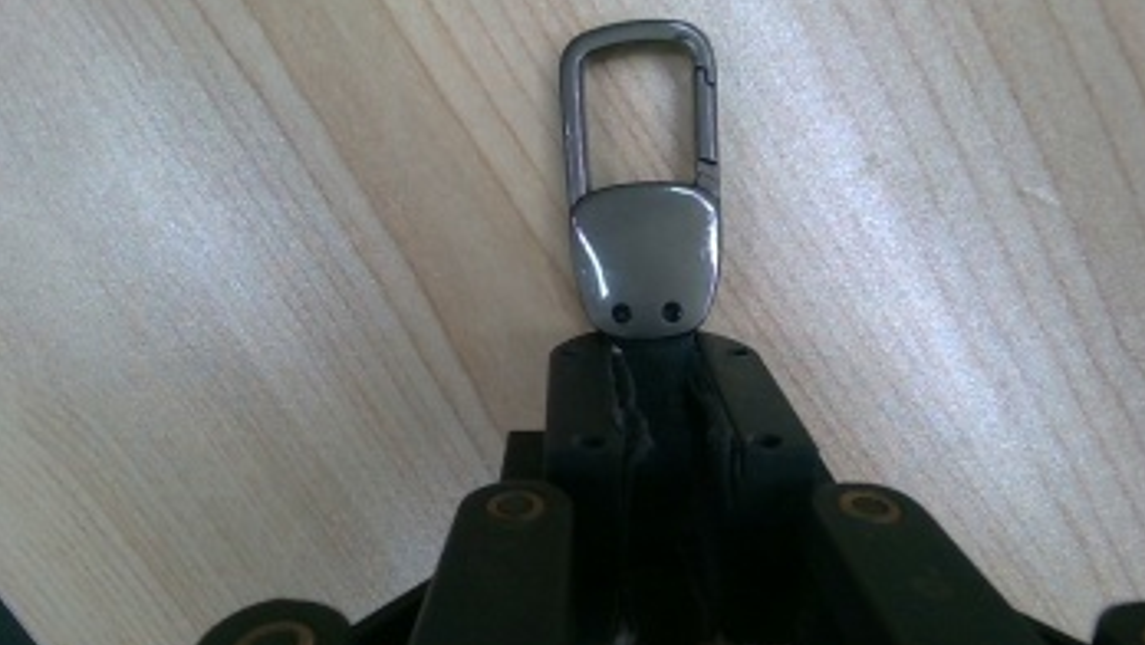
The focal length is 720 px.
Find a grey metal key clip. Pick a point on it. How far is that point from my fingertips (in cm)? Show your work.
Where the fingertips would meet: pixel (644, 393), depth ≈ 11.2 cm
Grey metal key clip: pixel (643, 225), depth ≈ 8.3 cm
Forward = object depth − fingertip depth = 8.3 − 11.2 = -2.9 cm
Right of the fingertips ≈ -0.2 cm
Down from the fingertips ≈ -2.1 cm
Total distance = √(forward² + right² + down²) = √((-2.9)² + (-0.2)² + (-2.1)²) = 3.6 cm
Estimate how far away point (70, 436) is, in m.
0.113
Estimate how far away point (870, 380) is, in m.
0.109
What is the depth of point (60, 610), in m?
0.118
